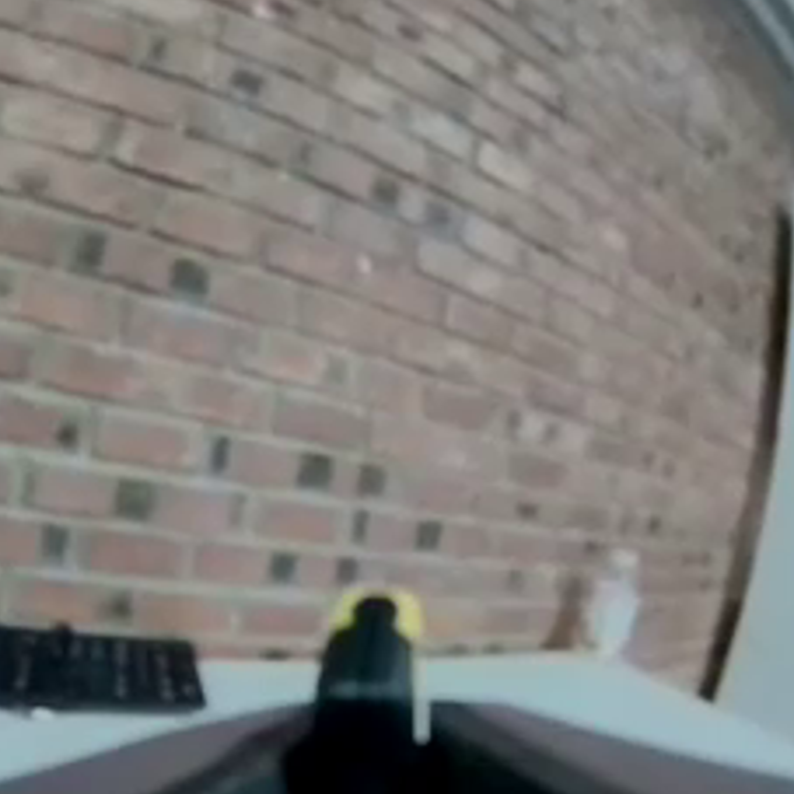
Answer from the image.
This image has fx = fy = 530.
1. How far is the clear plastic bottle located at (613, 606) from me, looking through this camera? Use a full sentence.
Relative to the camera, the clear plastic bottle located at (613, 606) sits at a depth of 0.747 m.
